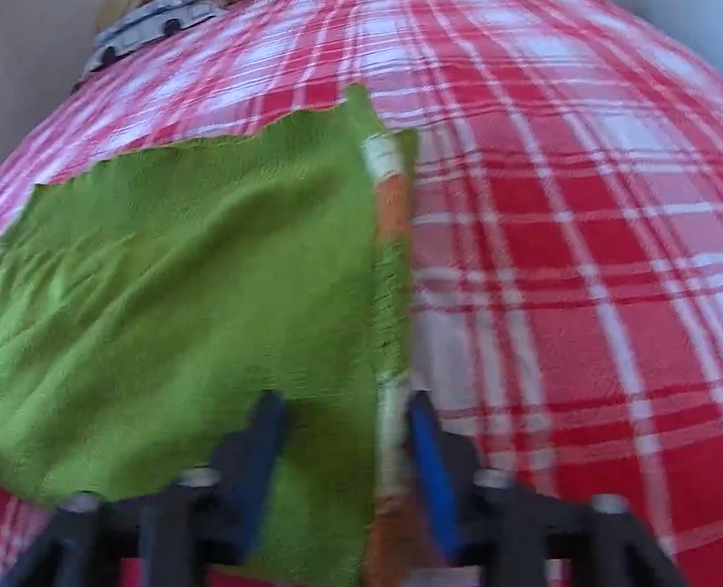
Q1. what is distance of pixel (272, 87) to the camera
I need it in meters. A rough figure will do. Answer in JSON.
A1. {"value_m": 0.38}

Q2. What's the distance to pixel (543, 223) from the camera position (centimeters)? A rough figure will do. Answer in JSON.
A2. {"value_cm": 19}

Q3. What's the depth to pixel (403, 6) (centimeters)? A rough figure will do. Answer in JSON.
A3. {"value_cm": 53}

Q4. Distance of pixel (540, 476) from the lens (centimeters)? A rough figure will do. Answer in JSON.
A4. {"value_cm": 11}

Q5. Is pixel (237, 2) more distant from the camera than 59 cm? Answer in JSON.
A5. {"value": true}

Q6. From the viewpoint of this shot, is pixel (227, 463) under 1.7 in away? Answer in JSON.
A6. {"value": false}

